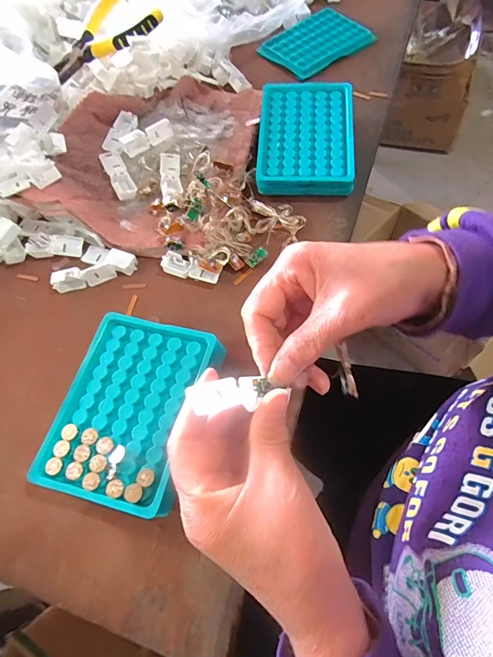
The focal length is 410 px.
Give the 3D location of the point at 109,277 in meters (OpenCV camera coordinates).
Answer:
(-0.130, -0.050, 0.399)

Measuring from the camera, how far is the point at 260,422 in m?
0.22

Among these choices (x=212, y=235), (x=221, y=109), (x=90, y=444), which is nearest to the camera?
(x=90, y=444)

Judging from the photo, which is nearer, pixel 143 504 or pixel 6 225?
pixel 143 504

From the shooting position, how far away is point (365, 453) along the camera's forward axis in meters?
0.48

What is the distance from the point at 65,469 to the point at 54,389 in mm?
93

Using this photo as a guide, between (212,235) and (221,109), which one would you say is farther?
(221,109)

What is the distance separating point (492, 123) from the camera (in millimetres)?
1449

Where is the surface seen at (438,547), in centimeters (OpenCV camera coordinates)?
(10.6, 12.0, 22.4)

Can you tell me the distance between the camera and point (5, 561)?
309 millimetres

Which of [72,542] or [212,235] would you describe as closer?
[72,542]

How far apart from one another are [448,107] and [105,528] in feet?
4.70

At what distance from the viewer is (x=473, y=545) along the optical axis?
0.21 meters

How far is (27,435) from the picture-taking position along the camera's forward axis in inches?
13.72

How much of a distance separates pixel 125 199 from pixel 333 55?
1.077 ft

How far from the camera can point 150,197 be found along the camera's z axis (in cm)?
42.2

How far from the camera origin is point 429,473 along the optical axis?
0.27 metres

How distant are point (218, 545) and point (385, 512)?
6.93 inches

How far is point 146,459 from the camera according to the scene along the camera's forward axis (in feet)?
0.96

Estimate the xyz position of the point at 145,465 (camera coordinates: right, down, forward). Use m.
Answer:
(-0.068, 0.093, 0.289)

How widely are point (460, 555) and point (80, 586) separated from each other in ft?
0.81

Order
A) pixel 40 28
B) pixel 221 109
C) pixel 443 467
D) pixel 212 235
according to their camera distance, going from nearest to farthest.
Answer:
pixel 443 467 → pixel 212 235 → pixel 221 109 → pixel 40 28

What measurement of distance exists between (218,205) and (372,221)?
80.1cm
